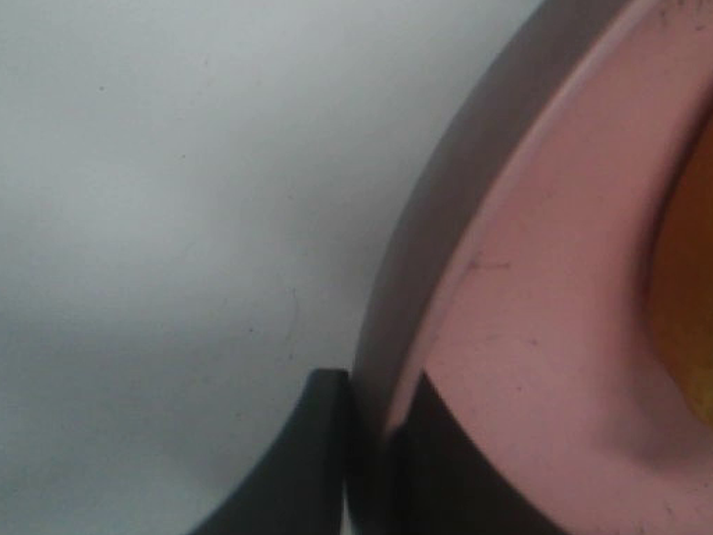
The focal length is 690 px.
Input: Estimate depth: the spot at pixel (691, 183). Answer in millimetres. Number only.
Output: 123
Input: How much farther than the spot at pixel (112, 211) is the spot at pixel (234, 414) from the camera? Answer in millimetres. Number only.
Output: 40
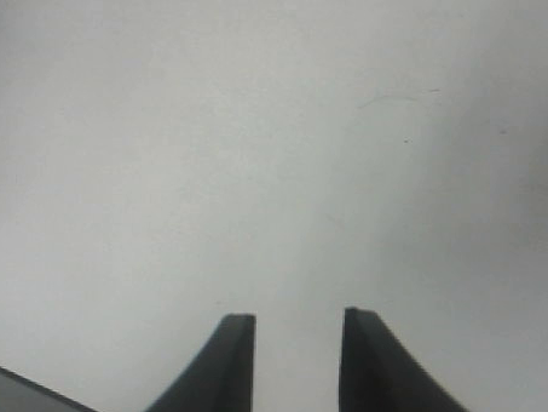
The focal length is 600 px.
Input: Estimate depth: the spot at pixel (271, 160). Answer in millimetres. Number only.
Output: 217
